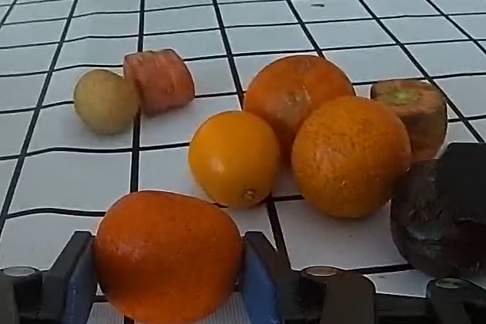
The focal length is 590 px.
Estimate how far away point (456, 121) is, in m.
0.239
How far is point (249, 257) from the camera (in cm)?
13.4
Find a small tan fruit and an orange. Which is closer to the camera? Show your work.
Small tan fruit: pixel (105, 102), depth ~ 24.1 cm
Orange: pixel (167, 251), depth ~ 13.2 cm
Comparison: 13.2 < 24.1
Answer: orange
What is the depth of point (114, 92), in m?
0.242
